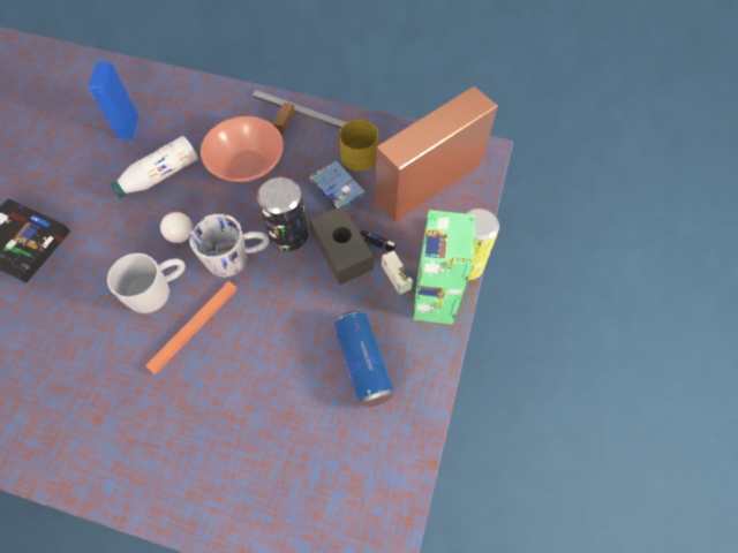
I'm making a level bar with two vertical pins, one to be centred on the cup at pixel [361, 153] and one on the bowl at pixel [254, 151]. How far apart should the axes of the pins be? 0.204 m
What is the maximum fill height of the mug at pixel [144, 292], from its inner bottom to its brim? 0.056 m
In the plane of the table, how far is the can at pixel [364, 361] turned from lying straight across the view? 72°
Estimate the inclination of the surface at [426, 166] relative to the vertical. 0°
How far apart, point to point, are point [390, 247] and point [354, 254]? 0.073 m
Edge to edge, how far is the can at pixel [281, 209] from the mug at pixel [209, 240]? 0.006 m
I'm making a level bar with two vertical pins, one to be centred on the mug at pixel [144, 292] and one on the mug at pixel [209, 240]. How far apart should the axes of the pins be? 0.134 m
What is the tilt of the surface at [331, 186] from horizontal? 0°
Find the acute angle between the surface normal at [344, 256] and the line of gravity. 0°
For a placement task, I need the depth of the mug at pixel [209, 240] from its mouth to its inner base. 0.067 m
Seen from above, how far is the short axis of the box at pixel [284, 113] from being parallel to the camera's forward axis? 71°
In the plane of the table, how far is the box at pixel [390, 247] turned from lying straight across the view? 24°
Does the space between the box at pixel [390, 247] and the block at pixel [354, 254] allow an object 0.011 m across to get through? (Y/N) N
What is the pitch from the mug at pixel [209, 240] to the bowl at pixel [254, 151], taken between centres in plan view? 0.196 m
